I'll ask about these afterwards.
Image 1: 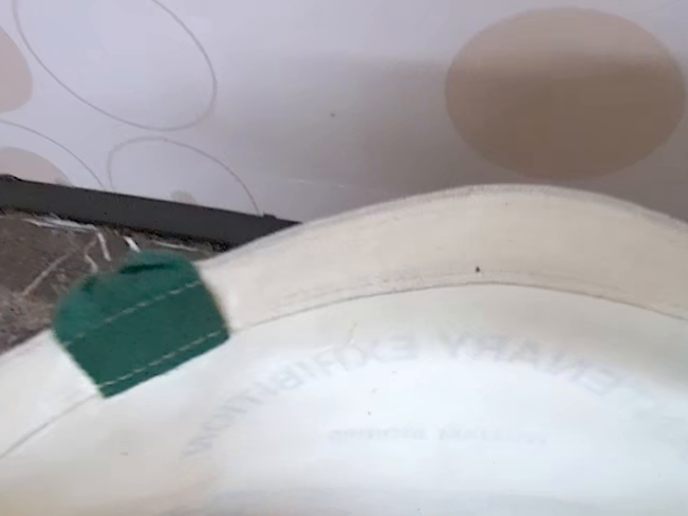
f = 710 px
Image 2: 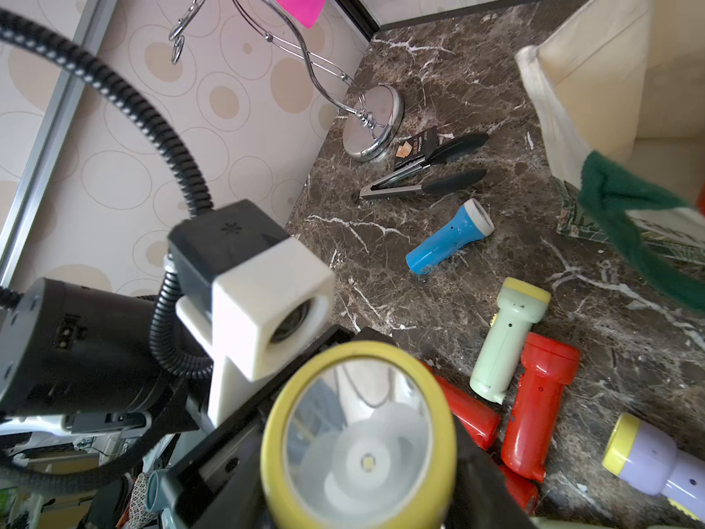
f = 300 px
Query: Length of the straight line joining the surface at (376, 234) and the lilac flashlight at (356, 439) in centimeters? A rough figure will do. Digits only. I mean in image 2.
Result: 45
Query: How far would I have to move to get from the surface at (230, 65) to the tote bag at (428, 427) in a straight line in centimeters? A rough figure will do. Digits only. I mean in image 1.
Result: 20
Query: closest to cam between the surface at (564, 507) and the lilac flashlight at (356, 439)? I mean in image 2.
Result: lilac flashlight at (356, 439)
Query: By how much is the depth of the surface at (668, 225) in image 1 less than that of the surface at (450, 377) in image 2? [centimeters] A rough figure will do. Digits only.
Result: 20
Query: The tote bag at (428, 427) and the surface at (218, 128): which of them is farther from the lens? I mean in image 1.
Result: surface at (218, 128)
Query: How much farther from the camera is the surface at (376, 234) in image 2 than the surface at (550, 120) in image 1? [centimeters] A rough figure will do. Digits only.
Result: 17
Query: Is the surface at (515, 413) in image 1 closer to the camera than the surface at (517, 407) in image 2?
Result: yes
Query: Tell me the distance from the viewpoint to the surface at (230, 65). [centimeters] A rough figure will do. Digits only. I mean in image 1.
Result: 37
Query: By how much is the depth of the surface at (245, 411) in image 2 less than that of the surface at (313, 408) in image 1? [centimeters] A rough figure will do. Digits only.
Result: 11
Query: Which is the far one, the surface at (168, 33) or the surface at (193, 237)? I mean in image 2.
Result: surface at (168, 33)
